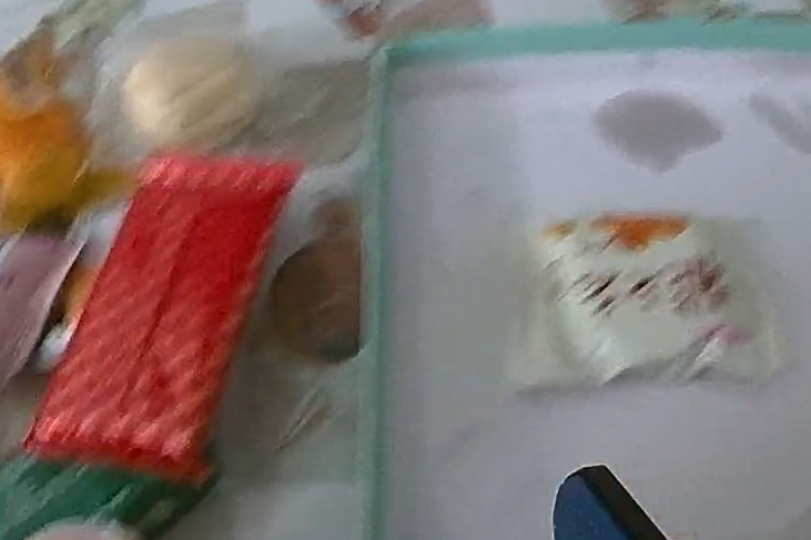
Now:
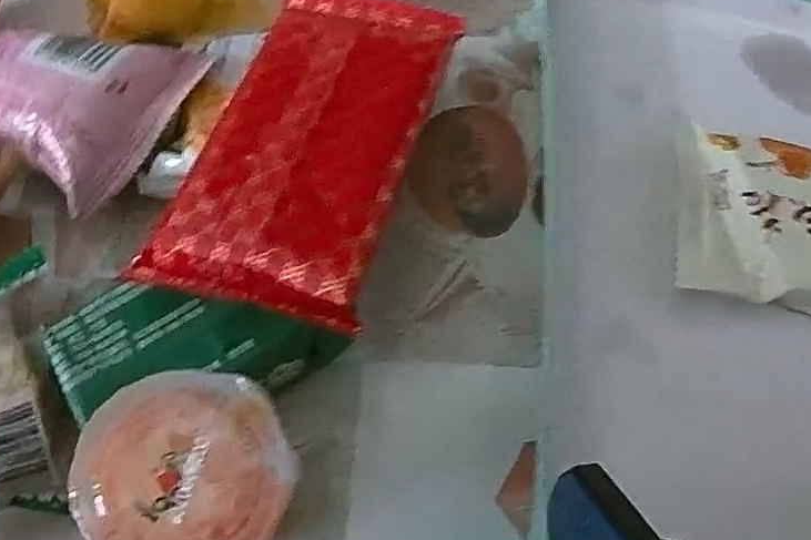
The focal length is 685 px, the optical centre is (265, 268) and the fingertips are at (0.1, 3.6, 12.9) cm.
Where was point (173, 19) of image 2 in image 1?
[61, 195]
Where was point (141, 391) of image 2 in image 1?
out of view
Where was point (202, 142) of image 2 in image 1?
[75, 323]
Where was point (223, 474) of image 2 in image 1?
out of view
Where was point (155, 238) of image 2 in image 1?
[41, 415]
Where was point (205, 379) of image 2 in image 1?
[85, 529]
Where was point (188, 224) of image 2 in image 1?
[63, 401]
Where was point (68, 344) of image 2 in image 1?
out of view
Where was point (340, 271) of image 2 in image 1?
[184, 425]
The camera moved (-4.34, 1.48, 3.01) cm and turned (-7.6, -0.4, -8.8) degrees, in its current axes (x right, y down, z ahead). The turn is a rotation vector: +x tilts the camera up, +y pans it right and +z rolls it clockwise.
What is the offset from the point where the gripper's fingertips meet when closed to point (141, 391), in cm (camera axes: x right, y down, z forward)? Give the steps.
In image 1: out of view, so can't triangulate
Depth by eye ≈ 15.1 cm
Right of the camera = (x − centre x) × depth ÷ focal length = (141 − 265) × 15.1 ÷ 685 = -2.7 cm
Down from the camera = (y − centre y) × depth ÷ focal length = (391 − 268) × 15.1 ÷ 685 = 2.7 cm
Offset = (right, down, depth) − fingertips = (-2.7, 2.7, 15.1) − (0.1, 3.6, 12.9) = (-2.8, -0.9, 2.2) cm
If I closed now, would that point be between the fingertips? no
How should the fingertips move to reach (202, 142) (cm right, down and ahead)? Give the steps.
In image 1: (75, 323)
Lens distortion: small
Without the rotation = (75, 323) rotated by (7.6, 0.4, 8.8) degrees = (81, 203)
Parallax in x = 81 − 202 = -121 px
Pixels from centre = 81 − 265 = -184 px
Depth = (focal length × move right − pixels from centre × move ahead) ÷ parallax = (685 × (-4.34) − (-184) × 3.01) ÷ (-121) = (-2972.9 − (-553.84)) ÷ (-121) = -2419.06 ÷ (-121) = 20.0 cm
Right of the camera = (x − centre x) × depth ÷ focal length = (202 − 265) × 20.0 ÷ 685 = -1.8 cm
Down from the camera = (y − centre y) × depth ÷ focal length = (142 − 268) × 20.0 ÷ 685 = -3.7 cm
Offset = (right, down, depth) − fingertips = (-1.8, -3.7, 20.0) − (0.1, 3.6, 12.9) = (-1.9, -7.3, 7.1) cm
If I closed now, would that point be between the fingertips? no
